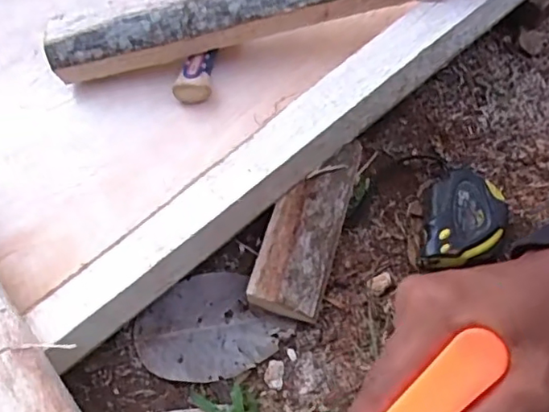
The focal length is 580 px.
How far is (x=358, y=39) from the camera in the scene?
20.60 inches

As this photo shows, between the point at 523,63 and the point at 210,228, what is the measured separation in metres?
0.37

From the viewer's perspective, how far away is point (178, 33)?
51.2 cm

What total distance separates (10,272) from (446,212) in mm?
361

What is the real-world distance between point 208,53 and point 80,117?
13.4 centimetres

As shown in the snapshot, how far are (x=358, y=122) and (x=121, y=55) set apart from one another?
0.22 meters

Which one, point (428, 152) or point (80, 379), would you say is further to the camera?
point (428, 152)

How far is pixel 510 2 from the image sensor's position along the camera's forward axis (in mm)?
530

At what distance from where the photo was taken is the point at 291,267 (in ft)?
1.55

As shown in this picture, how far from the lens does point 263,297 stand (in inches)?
18.13

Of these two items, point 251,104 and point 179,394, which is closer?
point 179,394

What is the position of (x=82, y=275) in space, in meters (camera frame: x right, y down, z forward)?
(-0.137, 0.050, 0.417)

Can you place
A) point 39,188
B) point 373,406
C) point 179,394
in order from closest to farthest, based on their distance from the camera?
point 373,406 → point 179,394 → point 39,188

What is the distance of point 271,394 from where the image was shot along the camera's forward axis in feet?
1.52

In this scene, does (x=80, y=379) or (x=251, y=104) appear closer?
(x=80, y=379)

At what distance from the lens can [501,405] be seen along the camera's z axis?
0.23 meters

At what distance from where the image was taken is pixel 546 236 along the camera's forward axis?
11.40 inches

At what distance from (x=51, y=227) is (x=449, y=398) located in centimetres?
37.5

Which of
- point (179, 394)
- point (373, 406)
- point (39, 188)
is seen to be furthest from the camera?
point (39, 188)

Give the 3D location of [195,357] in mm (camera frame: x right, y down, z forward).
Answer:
(-64, 122, 469)

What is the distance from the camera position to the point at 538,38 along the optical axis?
58.9cm

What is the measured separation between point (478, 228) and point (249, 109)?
22.2 centimetres

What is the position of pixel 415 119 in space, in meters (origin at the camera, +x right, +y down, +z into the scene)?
(0.135, -0.083, 0.560)
